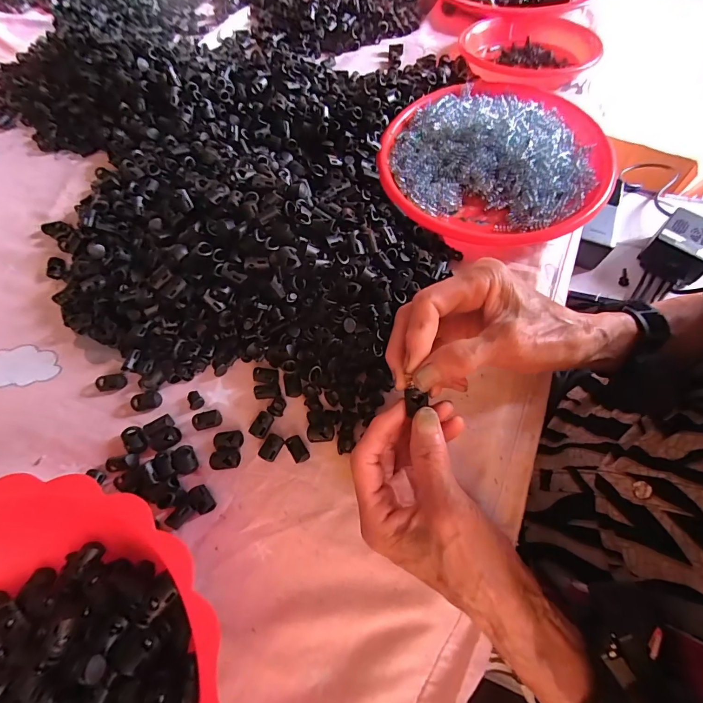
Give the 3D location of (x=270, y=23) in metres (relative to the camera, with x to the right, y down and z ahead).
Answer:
(-0.111, -0.469, 0.549)

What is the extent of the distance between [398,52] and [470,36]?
0.305 feet

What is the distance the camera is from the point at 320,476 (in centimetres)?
27.7

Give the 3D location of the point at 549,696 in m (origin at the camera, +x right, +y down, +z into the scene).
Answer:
(0.110, 0.190, 0.194)

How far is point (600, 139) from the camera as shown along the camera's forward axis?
1.193 ft

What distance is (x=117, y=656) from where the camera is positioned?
214 millimetres

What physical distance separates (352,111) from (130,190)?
23.8 centimetres

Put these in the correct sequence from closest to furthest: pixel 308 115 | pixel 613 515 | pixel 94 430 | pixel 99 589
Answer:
pixel 99 589
pixel 613 515
pixel 94 430
pixel 308 115

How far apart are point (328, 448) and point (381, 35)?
21.86 inches

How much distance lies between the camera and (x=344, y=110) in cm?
41.2

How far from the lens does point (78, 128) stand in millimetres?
466

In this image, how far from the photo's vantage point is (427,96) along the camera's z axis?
416 millimetres

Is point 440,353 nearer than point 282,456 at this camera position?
Yes

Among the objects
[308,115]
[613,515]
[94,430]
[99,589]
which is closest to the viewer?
[99,589]

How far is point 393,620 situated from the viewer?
0.234 metres

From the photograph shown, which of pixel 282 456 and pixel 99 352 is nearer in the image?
pixel 282 456

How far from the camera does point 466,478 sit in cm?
25.6

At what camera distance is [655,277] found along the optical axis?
476mm

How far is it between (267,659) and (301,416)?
155 millimetres

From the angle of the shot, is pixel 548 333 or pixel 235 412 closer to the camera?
pixel 548 333

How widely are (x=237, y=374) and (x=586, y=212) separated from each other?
1.125 feet

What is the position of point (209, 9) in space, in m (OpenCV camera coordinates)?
(-0.213, -0.524, 0.596)

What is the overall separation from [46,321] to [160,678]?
0.311m
